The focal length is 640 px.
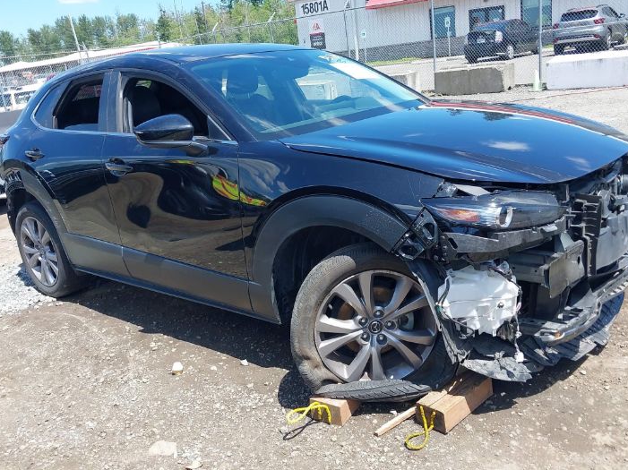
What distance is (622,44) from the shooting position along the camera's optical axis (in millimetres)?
24446

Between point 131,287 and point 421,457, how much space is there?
3.47 metres

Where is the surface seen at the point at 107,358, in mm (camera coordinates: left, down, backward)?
(1386, 831, -4367)

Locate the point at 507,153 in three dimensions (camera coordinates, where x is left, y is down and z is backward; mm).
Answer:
(-923, -389, -3034)

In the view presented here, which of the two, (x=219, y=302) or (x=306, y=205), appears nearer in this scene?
(x=306, y=205)

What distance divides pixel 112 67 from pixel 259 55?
1.02 m

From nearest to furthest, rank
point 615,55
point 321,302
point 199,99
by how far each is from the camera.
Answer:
point 321,302 < point 199,99 < point 615,55

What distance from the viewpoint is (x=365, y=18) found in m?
35.9

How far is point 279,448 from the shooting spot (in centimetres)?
316

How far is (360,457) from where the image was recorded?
9.88 ft

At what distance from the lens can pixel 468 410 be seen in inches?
124

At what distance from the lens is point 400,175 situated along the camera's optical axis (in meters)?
2.95

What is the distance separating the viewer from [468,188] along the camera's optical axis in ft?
9.28

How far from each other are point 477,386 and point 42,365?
115 inches

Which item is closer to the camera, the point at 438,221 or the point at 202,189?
the point at 438,221

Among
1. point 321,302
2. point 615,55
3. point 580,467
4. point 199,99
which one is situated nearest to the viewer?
point 580,467

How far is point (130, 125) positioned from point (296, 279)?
1665mm

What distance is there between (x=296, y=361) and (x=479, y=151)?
143cm

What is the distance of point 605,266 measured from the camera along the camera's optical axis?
10.5ft

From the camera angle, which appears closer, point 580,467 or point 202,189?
point 580,467

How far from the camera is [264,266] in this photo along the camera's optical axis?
11.5 ft

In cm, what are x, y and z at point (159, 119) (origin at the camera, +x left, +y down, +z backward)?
(88, -66, -367)

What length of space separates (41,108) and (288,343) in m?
2.87
